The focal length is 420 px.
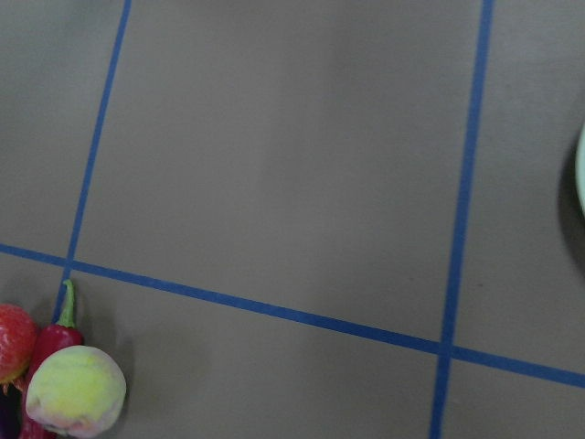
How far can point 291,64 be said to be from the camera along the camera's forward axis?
16.79 inches

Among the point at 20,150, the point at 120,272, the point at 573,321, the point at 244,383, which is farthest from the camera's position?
the point at 20,150

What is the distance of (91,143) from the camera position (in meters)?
0.481

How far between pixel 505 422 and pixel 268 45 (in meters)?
0.403

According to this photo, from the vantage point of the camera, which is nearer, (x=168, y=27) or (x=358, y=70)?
(x=358, y=70)

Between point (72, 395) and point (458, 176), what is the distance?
37.9 cm

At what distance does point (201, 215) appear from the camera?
1.403 ft

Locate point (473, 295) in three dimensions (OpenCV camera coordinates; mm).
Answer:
(148, 64, 346)

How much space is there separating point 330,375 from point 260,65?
31.0 cm

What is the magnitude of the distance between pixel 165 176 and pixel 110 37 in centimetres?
19.6

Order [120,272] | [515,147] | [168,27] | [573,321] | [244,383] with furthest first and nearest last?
[168,27] > [120,272] > [244,383] > [515,147] > [573,321]

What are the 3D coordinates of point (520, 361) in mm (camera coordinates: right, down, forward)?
(178, 113, 329)

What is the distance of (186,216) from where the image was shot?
17.00 inches

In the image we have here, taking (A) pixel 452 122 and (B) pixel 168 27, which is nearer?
(A) pixel 452 122

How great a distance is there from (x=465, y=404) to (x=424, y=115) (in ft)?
0.807

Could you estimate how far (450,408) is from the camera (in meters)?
0.337

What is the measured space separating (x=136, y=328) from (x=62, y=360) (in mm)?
74

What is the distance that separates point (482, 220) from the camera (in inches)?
13.91

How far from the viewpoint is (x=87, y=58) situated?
50.4 centimetres

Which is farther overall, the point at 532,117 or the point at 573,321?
the point at 532,117

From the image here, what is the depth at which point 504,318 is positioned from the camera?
33.7 centimetres

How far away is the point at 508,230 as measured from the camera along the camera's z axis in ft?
1.135

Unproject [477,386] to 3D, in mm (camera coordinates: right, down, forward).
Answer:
(147, 134, 335)
